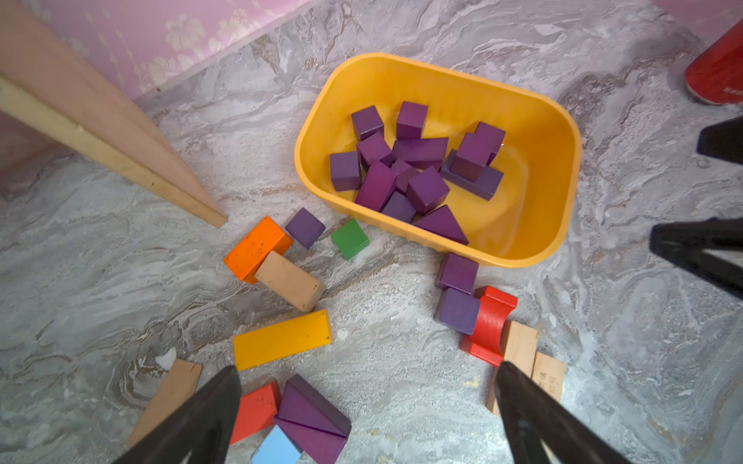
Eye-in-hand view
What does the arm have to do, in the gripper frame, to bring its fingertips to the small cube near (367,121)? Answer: left by 1 mm; up by 56 mm; forward by 245 mm
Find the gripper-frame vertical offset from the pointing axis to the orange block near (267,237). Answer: down by 38 mm
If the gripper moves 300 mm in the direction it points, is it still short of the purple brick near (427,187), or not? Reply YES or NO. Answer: NO
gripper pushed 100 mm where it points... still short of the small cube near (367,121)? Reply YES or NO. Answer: YES
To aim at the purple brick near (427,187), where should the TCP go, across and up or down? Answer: right by 55 mm; up by 9 mm
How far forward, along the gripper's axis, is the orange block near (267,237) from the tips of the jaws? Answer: approx. 166 mm
